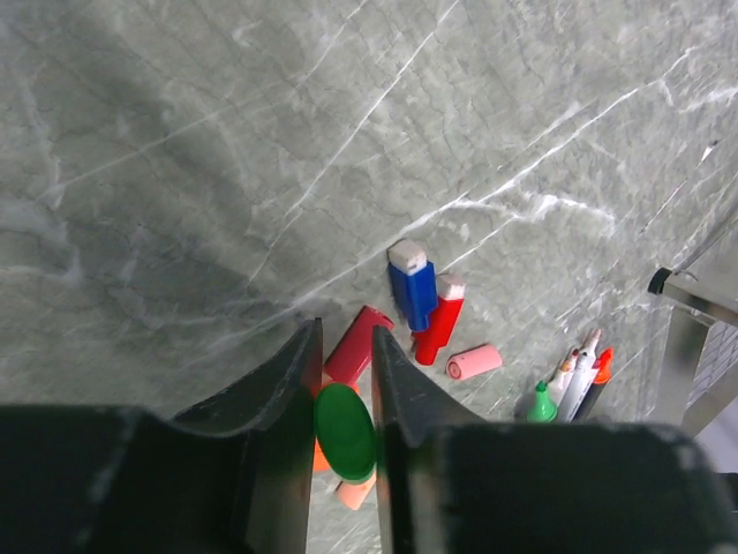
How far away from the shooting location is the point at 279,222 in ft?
0.439

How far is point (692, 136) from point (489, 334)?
19.1 centimetres

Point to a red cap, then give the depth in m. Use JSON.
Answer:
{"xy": [360, 342], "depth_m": 0.171}

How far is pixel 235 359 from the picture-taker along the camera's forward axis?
0.484 ft

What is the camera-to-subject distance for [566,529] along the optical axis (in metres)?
0.030

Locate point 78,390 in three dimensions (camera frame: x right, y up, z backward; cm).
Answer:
(-7.8, -3.0, -12.1)

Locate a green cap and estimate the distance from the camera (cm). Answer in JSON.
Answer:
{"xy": [347, 433], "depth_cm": 12.0}

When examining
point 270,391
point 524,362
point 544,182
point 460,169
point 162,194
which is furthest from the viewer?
point 524,362

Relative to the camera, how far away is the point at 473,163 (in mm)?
173

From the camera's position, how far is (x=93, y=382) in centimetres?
12.2

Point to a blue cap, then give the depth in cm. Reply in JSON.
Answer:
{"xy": [412, 290], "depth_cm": 16.7}

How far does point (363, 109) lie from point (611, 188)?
18.2cm

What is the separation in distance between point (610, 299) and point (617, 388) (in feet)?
0.587

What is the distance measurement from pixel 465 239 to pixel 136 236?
12.7 centimetres

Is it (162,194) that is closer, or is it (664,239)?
(162,194)

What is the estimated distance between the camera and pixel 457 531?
0.030m

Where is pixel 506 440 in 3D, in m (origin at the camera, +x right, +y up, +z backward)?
(0.010, -0.012, -0.033)

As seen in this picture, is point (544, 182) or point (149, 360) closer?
point (149, 360)

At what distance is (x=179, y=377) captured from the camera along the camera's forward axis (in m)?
0.138

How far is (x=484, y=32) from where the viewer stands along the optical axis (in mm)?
147
